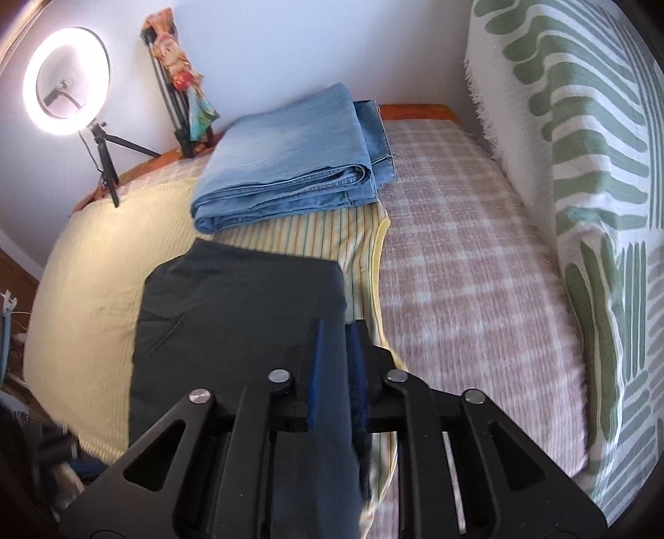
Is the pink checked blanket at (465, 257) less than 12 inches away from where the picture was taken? yes
